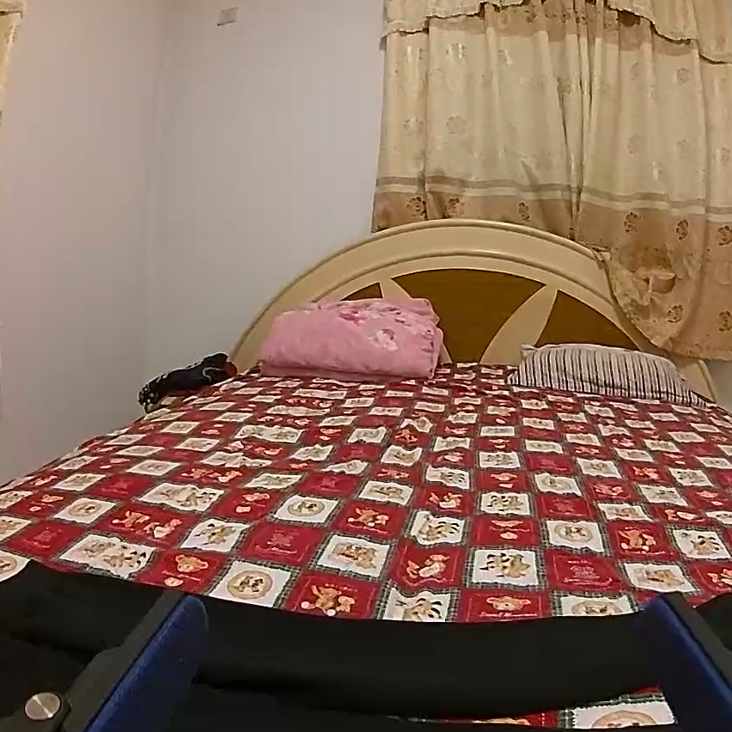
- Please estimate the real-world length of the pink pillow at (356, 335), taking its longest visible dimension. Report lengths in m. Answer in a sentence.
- From one end to the other, the pink pillow at (356, 335) is roughly 0.58 metres.
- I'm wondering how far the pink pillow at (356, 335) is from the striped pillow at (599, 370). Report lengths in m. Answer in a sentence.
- Measured point to point, the striped pillow at (599, 370) and the pink pillow at (356, 335) are 0.79 metres apart.
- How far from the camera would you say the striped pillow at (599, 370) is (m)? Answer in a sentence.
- The image puts the striped pillow at (599, 370) at a depth of 1.64 metres.
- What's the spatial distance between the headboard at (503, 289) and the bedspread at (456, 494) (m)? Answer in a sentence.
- Measured in 3D, the distance from the headboard at (503, 289) to the bedspread at (456, 494) is 1.27 metres.
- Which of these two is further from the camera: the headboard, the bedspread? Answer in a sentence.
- Comparing the headboard with the bedspread, the object at greater depth is the headboard.
